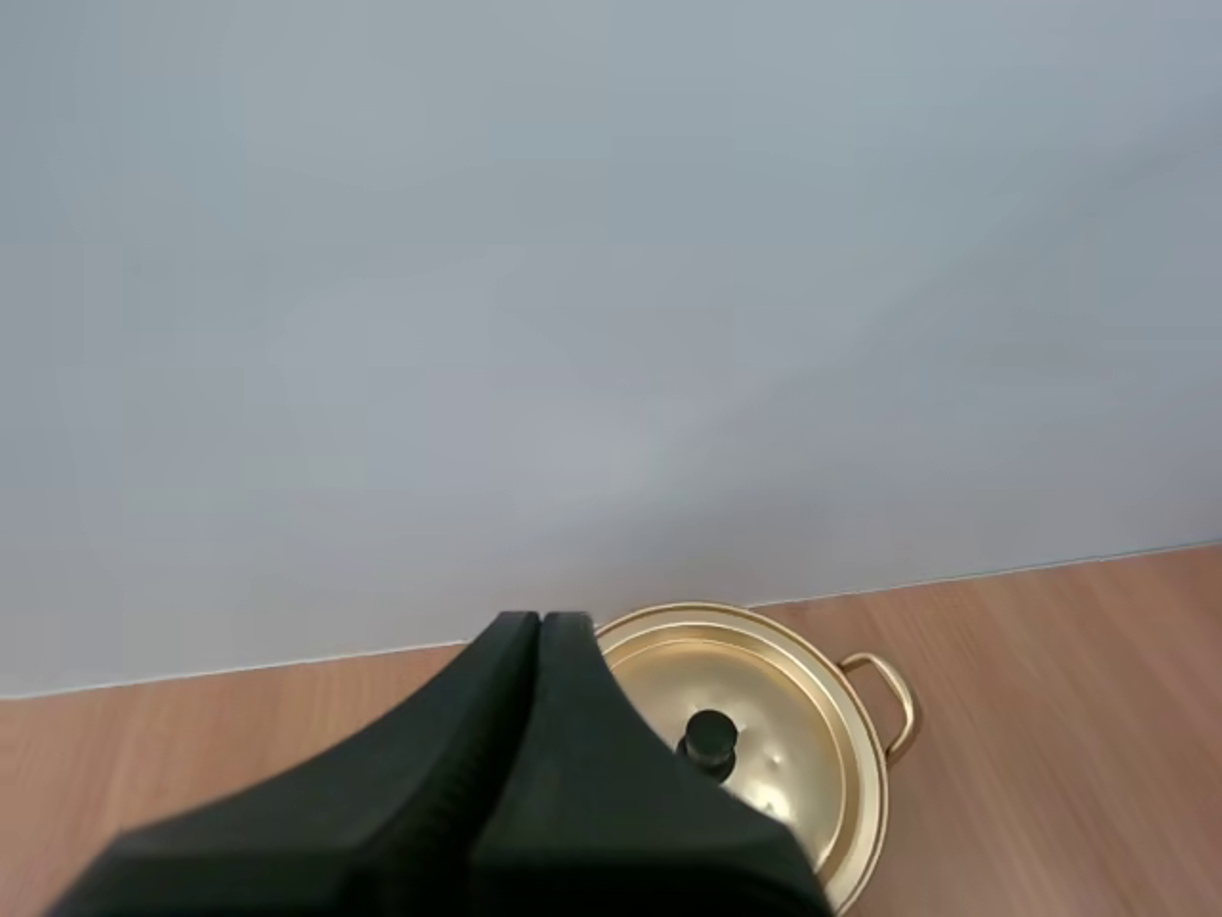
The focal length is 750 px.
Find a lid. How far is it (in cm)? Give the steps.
Pixel: (736, 692)
Endpoints: (653, 607), (882, 834)
Span in the image = sqrt((882 - 653)^2 + (834 - 607)^2) = 322 px
True span ≈ 15.4 cm
Depth = focal length * true span / span in the image = 750 * 15.4 / 322 = 35.9 cm
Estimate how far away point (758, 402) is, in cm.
37.0
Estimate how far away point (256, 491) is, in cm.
35.5
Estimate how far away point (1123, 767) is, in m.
0.429
